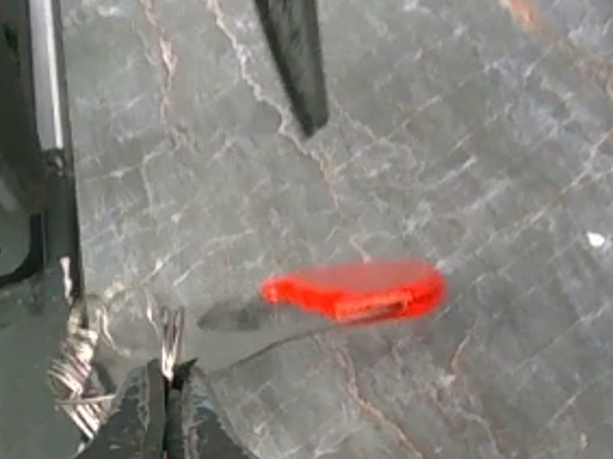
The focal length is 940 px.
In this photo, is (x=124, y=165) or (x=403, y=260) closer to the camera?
(x=403, y=260)

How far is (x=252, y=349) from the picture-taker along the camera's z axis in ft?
0.949

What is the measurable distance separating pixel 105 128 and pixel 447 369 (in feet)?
0.511

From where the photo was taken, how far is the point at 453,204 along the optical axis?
295 mm

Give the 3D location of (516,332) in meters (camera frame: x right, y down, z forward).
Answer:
(0.058, 0.029, 0.273)

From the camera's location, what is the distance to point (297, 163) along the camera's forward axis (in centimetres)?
31.6

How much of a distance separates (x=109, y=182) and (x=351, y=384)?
119mm

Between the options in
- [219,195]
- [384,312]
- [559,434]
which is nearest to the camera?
[559,434]

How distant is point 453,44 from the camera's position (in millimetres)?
322

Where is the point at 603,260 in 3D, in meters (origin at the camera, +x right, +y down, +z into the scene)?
(0.082, 0.009, 0.276)

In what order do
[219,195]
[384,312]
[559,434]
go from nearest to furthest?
[559,434]
[384,312]
[219,195]

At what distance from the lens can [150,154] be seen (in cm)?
33.4

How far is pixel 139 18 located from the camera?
0.366 meters

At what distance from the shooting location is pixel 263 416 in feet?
0.914

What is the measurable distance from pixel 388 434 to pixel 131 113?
0.155 m

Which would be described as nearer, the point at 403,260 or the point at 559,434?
the point at 559,434

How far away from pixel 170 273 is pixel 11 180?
16.1 cm

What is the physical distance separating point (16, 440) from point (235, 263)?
0.092m

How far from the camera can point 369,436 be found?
0.269 m

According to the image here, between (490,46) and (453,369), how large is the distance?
0.110m

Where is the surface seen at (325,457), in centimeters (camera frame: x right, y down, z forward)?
(0.5, 6.6, 26.9)

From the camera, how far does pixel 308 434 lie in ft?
0.896
